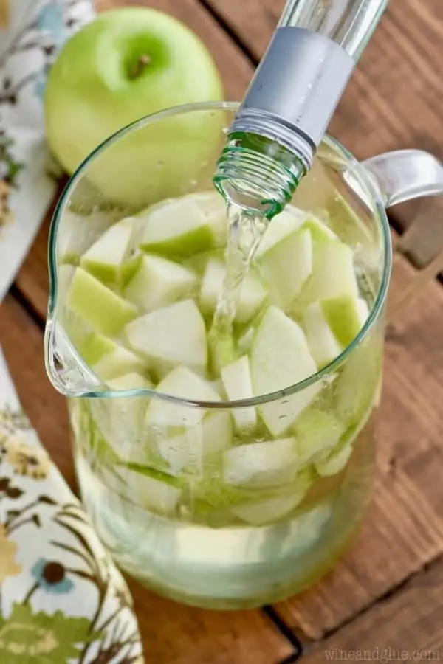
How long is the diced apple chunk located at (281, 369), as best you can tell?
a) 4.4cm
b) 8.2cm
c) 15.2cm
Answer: a) 4.4cm
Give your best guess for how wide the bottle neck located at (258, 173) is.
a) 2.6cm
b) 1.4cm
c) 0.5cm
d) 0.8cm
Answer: a) 2.6cm
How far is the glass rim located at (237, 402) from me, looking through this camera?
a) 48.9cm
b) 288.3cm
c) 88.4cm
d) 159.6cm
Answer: a) 48.9cm
